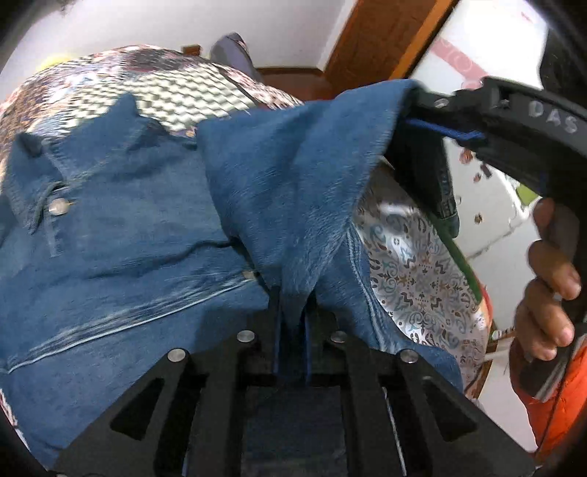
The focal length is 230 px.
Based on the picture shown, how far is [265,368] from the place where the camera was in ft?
0.21

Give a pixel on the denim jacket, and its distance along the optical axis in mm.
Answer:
[121,235], 141 mm

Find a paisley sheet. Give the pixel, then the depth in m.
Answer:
(415, 264), 0.207 m

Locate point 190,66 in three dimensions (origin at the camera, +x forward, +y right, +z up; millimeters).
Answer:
(304, -198, 323)

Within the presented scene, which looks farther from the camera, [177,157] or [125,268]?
[177,157]

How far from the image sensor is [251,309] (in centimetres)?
14.6

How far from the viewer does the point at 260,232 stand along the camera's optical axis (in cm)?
13.8

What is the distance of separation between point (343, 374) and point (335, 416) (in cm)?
8.4

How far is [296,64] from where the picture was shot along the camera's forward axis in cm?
158.6

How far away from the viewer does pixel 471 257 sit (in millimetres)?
609

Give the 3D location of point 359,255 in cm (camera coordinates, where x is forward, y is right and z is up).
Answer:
(16.1, 4.8, -1.4)

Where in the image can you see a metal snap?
(58, 206)

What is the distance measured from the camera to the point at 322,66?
5.549 ft

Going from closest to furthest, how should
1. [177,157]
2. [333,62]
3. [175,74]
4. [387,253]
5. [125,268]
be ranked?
[125,268] → [177,157] → [387,253] → [175,74] → [333,62]

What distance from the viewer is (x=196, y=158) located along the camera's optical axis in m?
0.19

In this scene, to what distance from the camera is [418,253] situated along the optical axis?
209 millimetres

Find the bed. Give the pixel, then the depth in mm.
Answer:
(176,95), 250 mm

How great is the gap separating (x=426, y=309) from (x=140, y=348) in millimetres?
249

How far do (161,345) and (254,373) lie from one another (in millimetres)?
98

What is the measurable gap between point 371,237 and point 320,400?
155 millimetres
